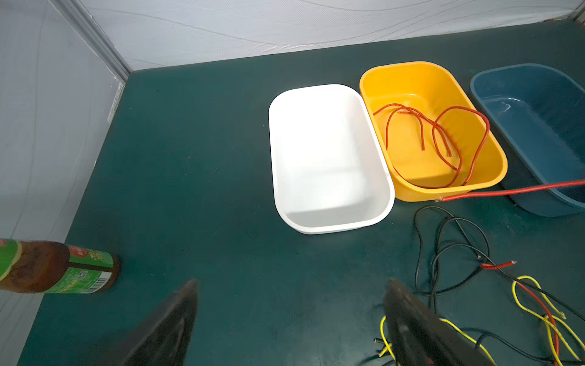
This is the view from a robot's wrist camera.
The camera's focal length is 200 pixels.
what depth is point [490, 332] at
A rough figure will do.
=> 10 in
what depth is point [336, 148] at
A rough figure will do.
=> 15 in
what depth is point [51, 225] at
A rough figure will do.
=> 14 in
